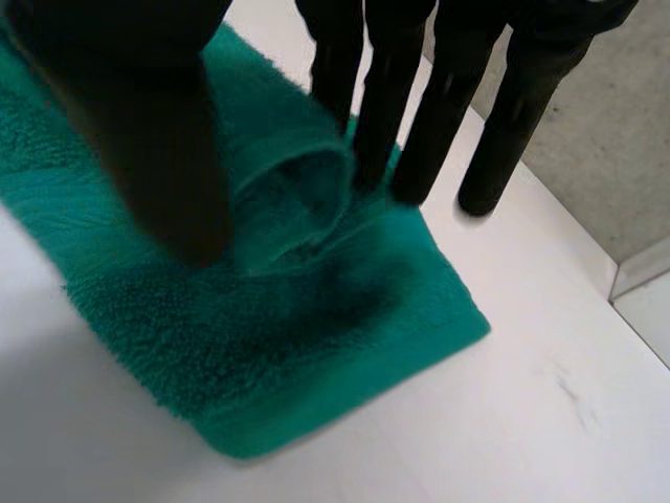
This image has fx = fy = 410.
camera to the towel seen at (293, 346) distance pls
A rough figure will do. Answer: Estimated at 17 centimetres.
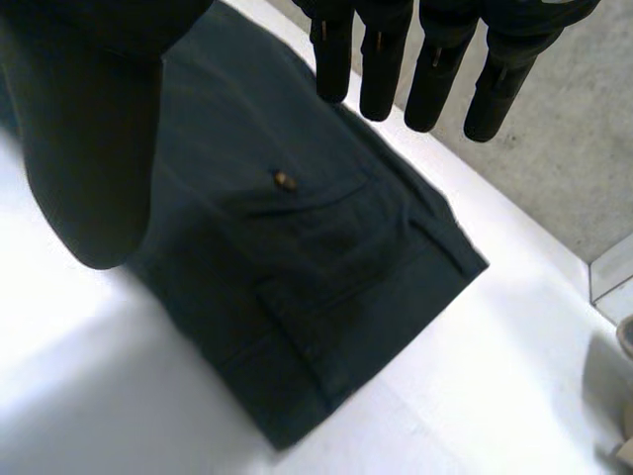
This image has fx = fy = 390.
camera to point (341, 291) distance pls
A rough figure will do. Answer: Estimated at 20 centimetres.
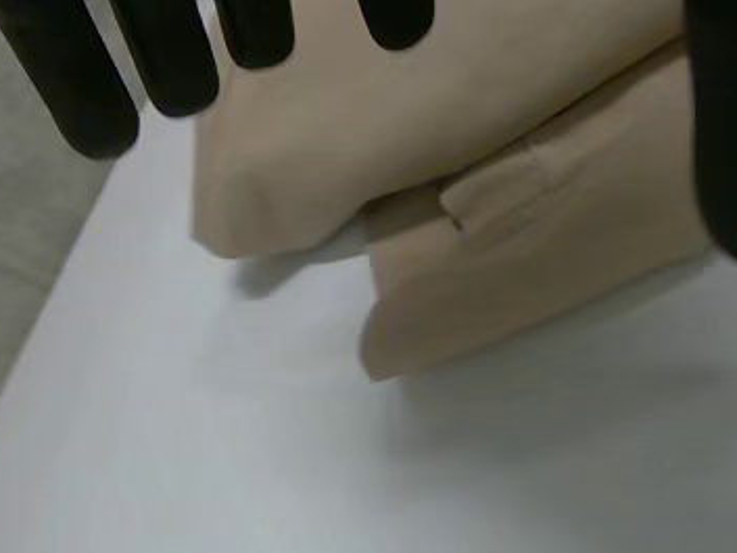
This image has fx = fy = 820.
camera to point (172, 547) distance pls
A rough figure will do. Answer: Estimated at 29 centimetres.
